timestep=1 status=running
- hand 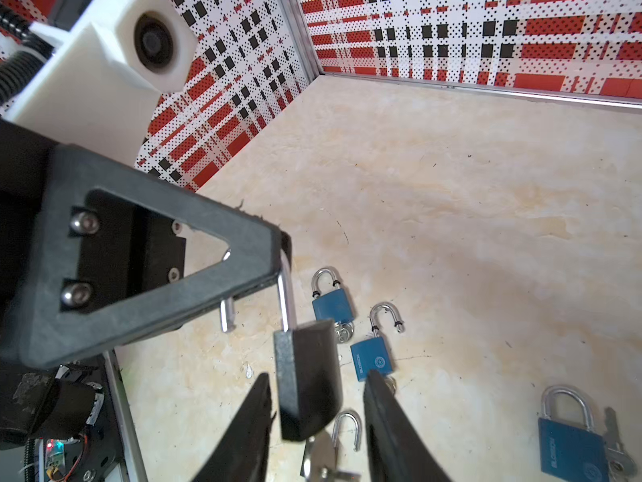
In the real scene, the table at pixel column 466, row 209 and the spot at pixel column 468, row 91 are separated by 253 mm, point to point.
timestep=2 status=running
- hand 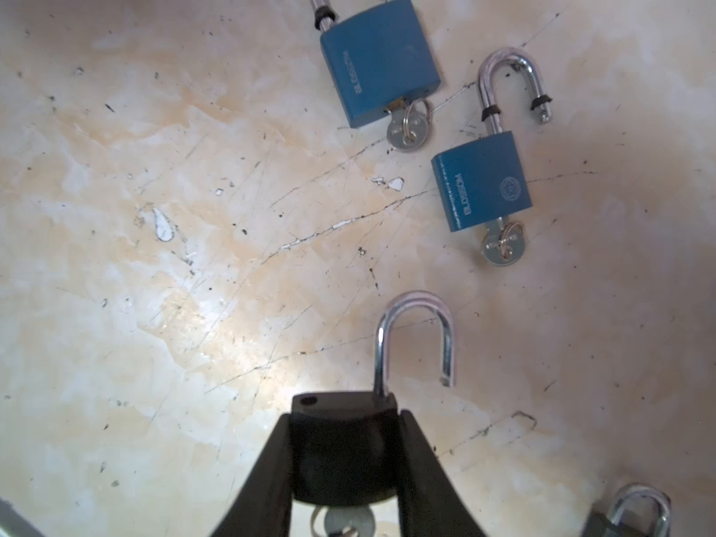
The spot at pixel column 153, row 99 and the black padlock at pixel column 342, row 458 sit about 172 mm from each other.
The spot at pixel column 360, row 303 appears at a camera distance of 151 mm.
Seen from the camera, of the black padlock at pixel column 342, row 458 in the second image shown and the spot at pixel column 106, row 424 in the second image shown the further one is the spot at pixel column 106, row 424 in the second image shown.
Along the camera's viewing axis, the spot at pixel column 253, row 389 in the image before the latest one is 87 mm out.
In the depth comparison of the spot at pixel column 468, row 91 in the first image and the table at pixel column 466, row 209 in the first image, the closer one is the table at pixel column 466, row 209 in the first image.
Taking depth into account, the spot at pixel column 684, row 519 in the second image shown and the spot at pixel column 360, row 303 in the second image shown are 190 mm apart.
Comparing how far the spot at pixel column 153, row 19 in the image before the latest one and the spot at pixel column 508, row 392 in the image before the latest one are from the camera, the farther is the spot at pixel column 508, row 392 in the image before the latest one.
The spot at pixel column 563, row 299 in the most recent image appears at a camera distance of 155 mm.
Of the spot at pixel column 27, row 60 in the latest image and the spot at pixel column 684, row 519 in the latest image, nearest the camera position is the spot at pixel column 27, row 60 in the latest image.
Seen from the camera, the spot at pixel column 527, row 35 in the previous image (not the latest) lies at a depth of 419 mm.
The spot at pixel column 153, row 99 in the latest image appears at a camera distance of 143 mm.
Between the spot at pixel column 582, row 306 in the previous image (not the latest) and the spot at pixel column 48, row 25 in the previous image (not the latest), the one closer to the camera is the spot at pixel column 48, row 25 in the previous image (not the latest).
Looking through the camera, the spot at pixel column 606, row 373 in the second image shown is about 158 mm away.
